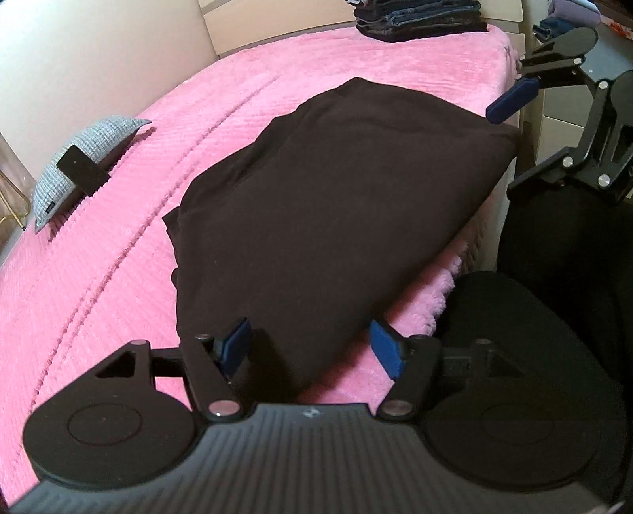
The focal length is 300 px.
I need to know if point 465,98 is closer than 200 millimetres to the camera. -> No.
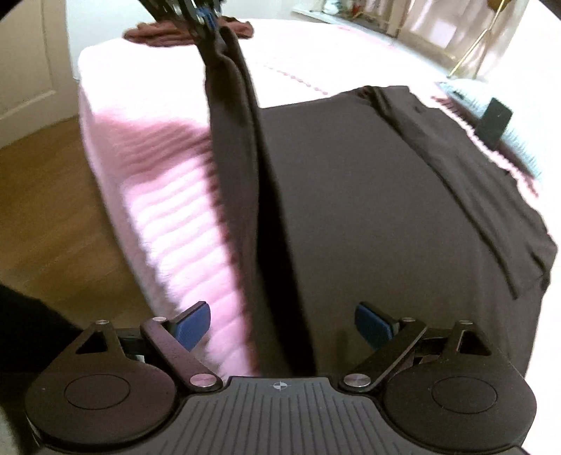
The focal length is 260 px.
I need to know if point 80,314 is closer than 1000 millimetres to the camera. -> Yes.
